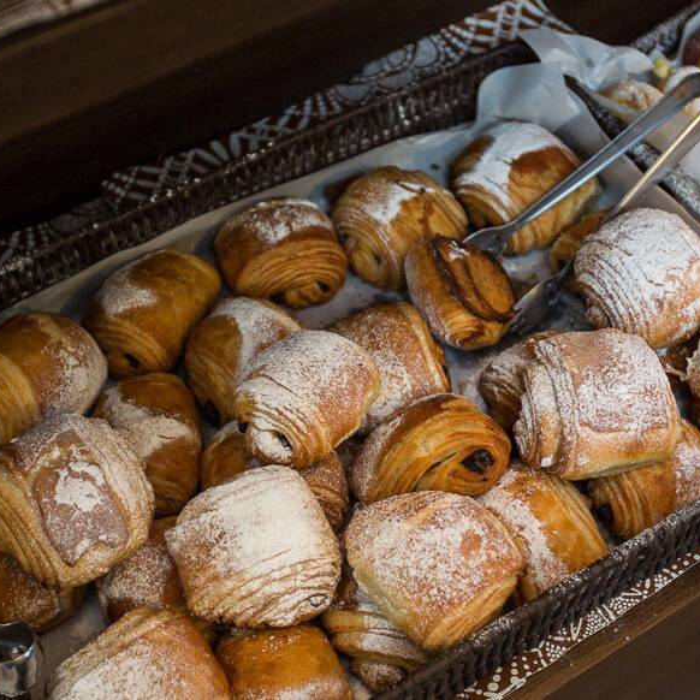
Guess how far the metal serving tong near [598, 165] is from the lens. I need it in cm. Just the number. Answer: 92
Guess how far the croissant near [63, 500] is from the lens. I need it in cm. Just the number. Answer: 73
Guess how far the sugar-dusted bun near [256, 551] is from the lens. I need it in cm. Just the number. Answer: 72
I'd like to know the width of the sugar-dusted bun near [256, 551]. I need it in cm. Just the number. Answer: 8
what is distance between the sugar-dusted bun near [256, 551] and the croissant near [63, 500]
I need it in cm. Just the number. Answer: 9
